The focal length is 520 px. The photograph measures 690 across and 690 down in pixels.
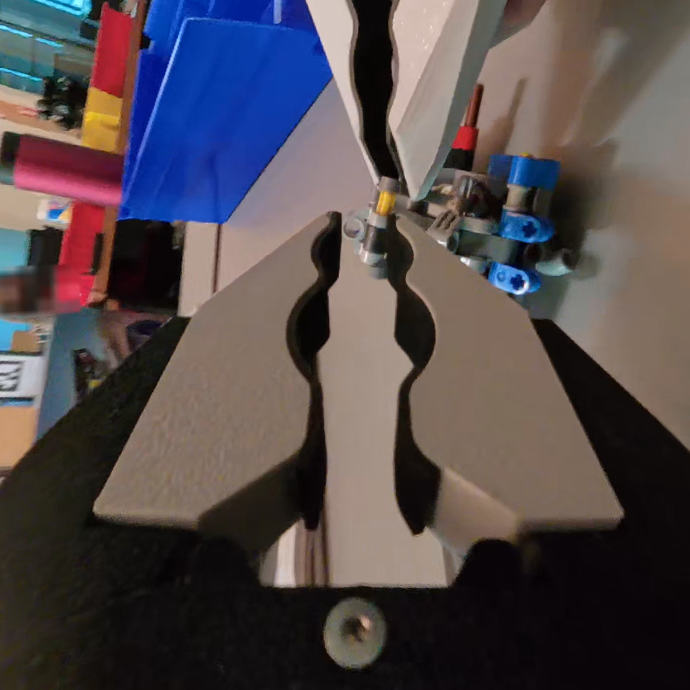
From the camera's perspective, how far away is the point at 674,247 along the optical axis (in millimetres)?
136

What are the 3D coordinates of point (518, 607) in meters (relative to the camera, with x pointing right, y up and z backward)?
(0.017, -0.025, -0.056)

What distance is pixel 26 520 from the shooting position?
6.8 centimetres

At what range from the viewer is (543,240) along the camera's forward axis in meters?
0.149

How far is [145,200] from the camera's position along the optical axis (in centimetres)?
47.8

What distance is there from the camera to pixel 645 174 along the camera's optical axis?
0.143m

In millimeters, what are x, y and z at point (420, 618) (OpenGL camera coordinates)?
(8, -26, -55)

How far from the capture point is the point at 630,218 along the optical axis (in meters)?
0.147

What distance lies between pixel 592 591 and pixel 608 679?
0.011 meters

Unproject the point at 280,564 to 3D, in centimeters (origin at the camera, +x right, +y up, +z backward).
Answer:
(-3.5, -11.6, -30.6)

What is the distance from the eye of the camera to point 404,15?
0.388ft

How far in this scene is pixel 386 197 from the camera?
151mm

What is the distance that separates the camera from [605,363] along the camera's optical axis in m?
0.154
